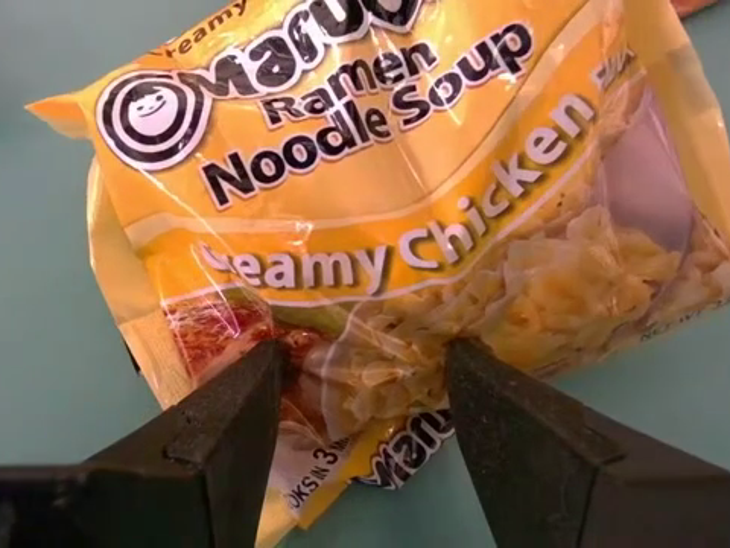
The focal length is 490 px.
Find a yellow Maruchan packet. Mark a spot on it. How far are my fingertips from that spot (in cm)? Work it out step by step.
Where the fingertips would meet: at (364, 365), depth ≈ 11.0 cm
Yellow Maruchan packet: at (406, 198), depth ≈ 8.9 cm
Forward = object depth − fingertip depth = 8.9 − 11.0 = -2.1 cm
Right of the fingertips ≈ 0.6 cm
Down from the fingertips ≈ -3.4 cm
Total distance = √(forward² + right² + down²) = √((-2.1)² + 0.6² + (-3.4)²) = 4.0 cm
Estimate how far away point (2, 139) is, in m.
0.171
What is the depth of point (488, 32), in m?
0.089
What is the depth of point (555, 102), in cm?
9.0
